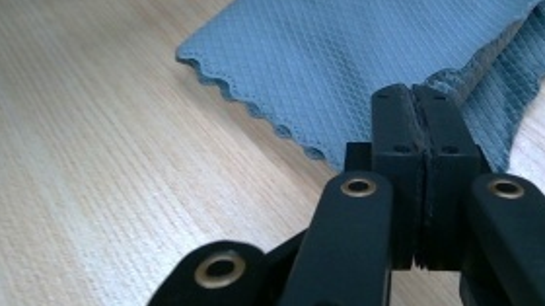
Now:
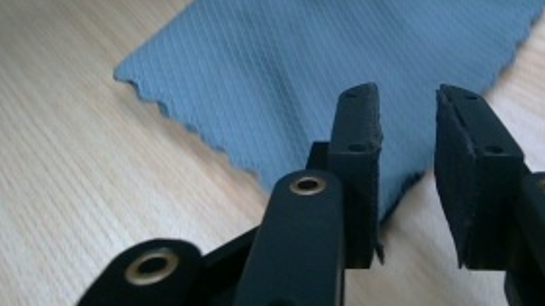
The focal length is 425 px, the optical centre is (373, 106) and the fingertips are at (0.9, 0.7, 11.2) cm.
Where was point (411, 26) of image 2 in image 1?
[482, 9]
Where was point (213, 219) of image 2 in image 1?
[279, 207]
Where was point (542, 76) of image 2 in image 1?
out of view
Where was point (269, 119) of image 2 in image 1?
[334, 103]
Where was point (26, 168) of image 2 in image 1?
[89, 149]
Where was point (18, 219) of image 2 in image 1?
[82, 200]
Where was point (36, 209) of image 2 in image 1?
[99, 191]
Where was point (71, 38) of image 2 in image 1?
[130, 19]
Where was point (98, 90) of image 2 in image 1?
[158, 72]
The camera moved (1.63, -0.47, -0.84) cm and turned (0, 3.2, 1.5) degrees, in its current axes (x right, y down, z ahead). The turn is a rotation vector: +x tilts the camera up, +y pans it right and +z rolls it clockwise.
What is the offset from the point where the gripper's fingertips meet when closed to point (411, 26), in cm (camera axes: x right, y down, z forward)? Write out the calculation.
Same point in image 1: (482, 9)
Lens distortion: small
Without the rotation = (482, 9) rotated by (0, -3.2, -1.5) degrees = (455, 8)
Shift in x = 455 - 411 = 44 px
Pixels from centre = 455 - 373 = 82 px
Depth = (focal length × move right - pixels from centre × move ahead) / shift = (425 × 1.63 - 82 × (-0.84)) / 44 = (692.75 - (-68.88)) / 44 = 761.63 / 44 = 17.3 cm
Right of the camera = (x - centre x) × depth / focal length = (411 - 373) × 17.3 / 425 = 1.5 cm
Down from the camera = (y - centre y) × depth / focal length = (26 - 106) × 17.3 / 425 = -3.3 cm
From the fingertips = (right, down, depth) - fingertips = (1.5, -3.3, 17.3) - (0.9, 0.7, 11.2) = (0.6, -4.0, 6.1) cm
Between the fingers? no
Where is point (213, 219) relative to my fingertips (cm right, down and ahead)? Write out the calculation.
Same point in image 1: (279, 207)
Lens distortion: small
Without the rotation = (279, 207) rotated by (0, -3.2, -1.5) degrees = (257, 211)
Shift in x = 257 - 213 = 44 px
Pixels from centre = 257 - 373 = -116 px
Depth = (focal length × move right - pixels from centre × move ahead) / shift = (425 × 1.63 - (-116) × (-0.84)) / 44 = (692.75 - 97.44) / 44 = 595.31 / 44 = 13.5 cm
Right of the camera = (x - centre x) × depth / focal length = (213 - 373) × 13.5 / 425 = -5.1 cm
Down from the camera = (y - centre y) × depth / focal length = (219 - 106) × 13.5 / 425 = 3.6 cm
From the fingertips = (right, down, depth) - fingertips = (-5.1, 3.6, 13.5) - (0.9, 0.7, 11.2) = (-6.0, 2.9, 2.3) cm
Between the fingers? no
